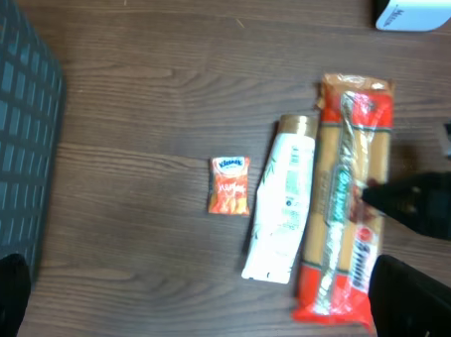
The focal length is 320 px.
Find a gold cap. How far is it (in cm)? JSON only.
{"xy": [296, 124], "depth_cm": 40.8}
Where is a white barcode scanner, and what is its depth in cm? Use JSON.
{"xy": [417, 4], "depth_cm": 40.0}
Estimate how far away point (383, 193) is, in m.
0.36
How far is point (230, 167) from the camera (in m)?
0.41
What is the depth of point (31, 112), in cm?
35.7
